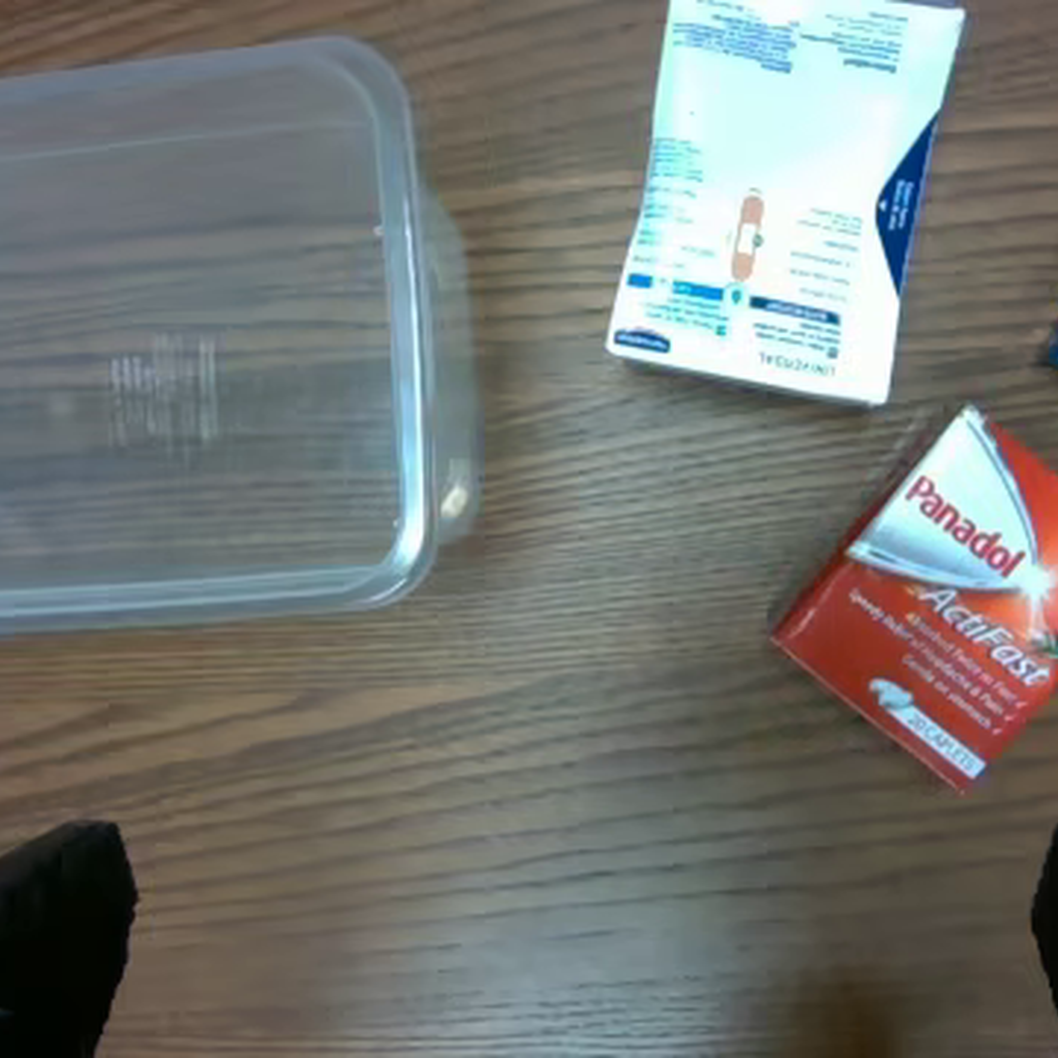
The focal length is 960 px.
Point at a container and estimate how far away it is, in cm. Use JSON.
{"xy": [98, 274], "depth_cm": 33.3}
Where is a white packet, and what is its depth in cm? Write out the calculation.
Pixel: (797, 77)
Edges: (651, 158), (919, 208)
Apparent size = √((919 - 651)² + (208 - 158)²) = 273 px
Real size ≈ 7.5 cm
Distance from the camera = focal length · real size / apparent size = 960 · 7.5 / 273 = 26.4 cm
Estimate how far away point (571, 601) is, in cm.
31.4
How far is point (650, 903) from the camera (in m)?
0.313
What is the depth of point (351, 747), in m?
0.327
